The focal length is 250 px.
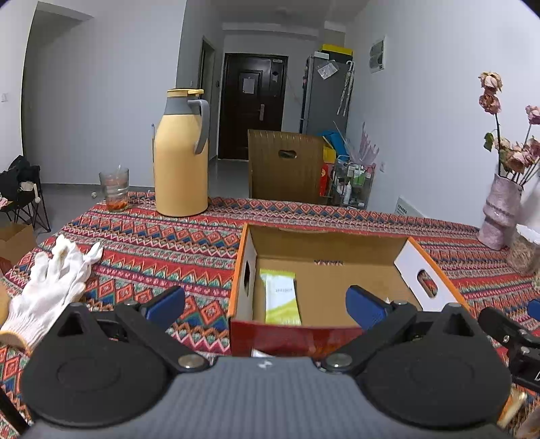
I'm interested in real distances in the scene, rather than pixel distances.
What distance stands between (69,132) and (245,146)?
128.39 inches

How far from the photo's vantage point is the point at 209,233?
0.544 meters

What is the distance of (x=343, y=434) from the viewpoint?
0.034 meters

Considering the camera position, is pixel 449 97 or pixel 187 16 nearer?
pixel 449 97

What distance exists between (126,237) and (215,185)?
9.453 feet

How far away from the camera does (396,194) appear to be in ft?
5.356

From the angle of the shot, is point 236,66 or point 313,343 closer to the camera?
point 313,343

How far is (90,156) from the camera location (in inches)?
102.70

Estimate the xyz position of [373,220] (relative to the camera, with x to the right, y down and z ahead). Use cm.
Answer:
(31.5, -1.4, 69.4)

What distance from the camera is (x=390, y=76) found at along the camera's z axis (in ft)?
5.398

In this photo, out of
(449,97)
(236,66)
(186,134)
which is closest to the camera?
(186,134)

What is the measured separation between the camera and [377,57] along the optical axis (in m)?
1.812

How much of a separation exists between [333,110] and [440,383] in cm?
324.7

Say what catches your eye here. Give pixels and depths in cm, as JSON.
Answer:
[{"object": "open box", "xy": [324, 243], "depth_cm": 46.0}]

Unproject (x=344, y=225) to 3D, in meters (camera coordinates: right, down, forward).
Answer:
(0.205, 0.000, 0.646)

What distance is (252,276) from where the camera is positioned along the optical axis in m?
0.401

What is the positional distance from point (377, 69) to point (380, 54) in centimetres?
16.4

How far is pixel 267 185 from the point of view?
1.233 m
